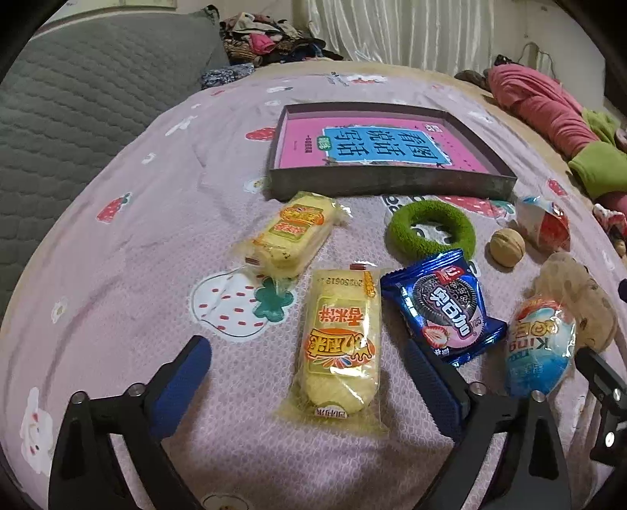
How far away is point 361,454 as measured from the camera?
0.309 feet

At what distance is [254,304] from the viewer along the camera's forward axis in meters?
0.158

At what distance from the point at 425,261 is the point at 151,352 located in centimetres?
19.5

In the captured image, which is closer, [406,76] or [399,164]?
[399,164]

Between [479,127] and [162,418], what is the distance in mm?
613

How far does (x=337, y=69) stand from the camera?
794mm

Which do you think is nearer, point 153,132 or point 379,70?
point 153,132

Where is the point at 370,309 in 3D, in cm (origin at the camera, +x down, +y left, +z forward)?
(2.2, -3.2, 12.5)

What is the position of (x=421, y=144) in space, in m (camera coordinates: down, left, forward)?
(-0.184, -0.165, 0.297)

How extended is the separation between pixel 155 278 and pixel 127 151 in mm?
433

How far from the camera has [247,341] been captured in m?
0.141

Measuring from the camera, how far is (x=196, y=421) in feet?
0.354

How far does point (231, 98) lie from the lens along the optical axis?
0.497 m

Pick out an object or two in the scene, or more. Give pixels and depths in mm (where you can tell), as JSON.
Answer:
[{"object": "green ring", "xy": [431, 232]}, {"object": "dark shallow box", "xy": [392, 183], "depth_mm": 225}, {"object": "grey quilted headboard", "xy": [78, 102]}, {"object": "walnut", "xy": [506, 248], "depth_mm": 148}, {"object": "blue cookie pack", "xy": [443, 310], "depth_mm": 123}]

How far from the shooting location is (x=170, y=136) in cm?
38.4

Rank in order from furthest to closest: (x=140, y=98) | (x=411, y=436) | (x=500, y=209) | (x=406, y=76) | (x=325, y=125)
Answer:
(x=406, y=76)
(x=140, y=98)
(x=325, y=125)
(x=500, y=209)
(x=411, y=436)

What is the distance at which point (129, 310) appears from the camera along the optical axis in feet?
0.507

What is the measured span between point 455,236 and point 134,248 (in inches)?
11.75
